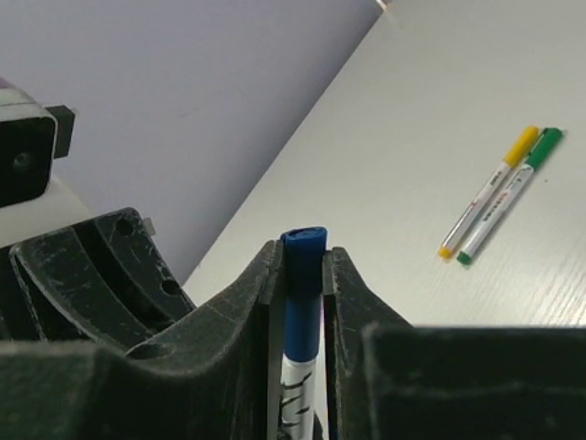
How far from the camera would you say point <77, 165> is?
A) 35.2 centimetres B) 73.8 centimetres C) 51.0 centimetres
B
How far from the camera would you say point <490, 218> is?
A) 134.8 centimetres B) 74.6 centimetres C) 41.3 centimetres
C
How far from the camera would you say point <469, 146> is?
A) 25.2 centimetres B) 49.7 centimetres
B
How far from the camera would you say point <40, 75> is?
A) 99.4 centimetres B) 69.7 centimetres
B
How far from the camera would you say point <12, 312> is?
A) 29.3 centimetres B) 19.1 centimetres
B
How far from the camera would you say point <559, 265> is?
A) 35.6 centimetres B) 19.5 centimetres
A
